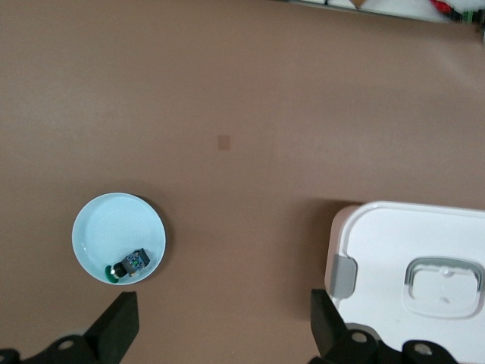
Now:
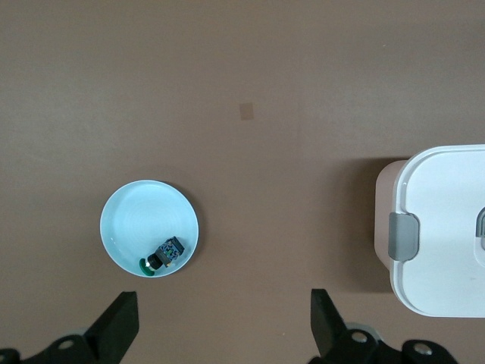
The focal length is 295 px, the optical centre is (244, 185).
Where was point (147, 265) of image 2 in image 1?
[112, 272]
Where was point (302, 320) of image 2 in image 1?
[252, 341]
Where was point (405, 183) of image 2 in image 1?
[348, 230]
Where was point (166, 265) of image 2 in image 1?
[130, 275]
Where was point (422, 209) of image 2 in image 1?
[361, 255]
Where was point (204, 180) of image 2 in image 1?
[177, 199]
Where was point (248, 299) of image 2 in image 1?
[204, 316]
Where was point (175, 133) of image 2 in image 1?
[156, 153]
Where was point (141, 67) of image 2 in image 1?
[132, 88]
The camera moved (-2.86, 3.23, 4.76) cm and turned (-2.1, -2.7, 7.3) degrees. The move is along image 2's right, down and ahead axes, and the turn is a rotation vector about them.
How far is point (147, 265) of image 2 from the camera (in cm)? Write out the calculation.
Match in image 1: (112, 272)
Lens distortion: small
With the camera's turn undone = (112, 272) rotated by (2.1, 2.7, -7.3) degrees = (141, 274)
Disparity in y = 274 - 265 = 9 px, too small to triangulate
Depth ≈ 53.6 cm
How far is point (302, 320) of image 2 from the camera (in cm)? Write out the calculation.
Match in image 1: (252, 341)
Lens distortion: small
With the camera's turn undone = (252, 341) rotated by (2.1, 2.7, -7.3) degrees = (284, 325)
Disparity in x = 284 - 302 = -18 px
Pixels from centre = 284 - 244 = 40 px
Depth = (focal length * move right - pixels from centre * move ahead) / disparity = (295 * (-2.86) - 40 * 4.76) / (-18) = (-843.7 - 190.4) / (-18) = -1034.1 / (-18) = 57.4 cm
